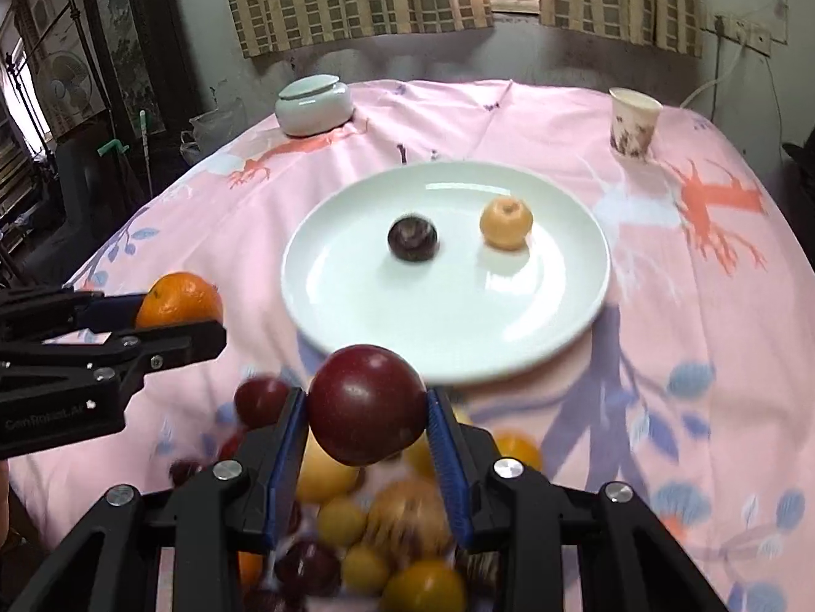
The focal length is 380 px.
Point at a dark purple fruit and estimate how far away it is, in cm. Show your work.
Location: (413, 239)
Edges: (387, 238), (437, 238)
Size in the image = 437 - 387 = 50 px
Actual size ≈ 4.0 cm
Distance = focal length × actual size / size in the image = 380 × 4.0 / 50 = 30.4 cm
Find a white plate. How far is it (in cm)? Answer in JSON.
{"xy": [468, 314], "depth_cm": 26.0}
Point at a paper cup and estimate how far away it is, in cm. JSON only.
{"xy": [636, 112], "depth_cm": 32.2}
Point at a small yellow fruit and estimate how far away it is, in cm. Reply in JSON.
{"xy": [342, 520], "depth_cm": 16.2}
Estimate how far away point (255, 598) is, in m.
0.138
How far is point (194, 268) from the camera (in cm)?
37.6
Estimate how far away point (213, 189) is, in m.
0.516
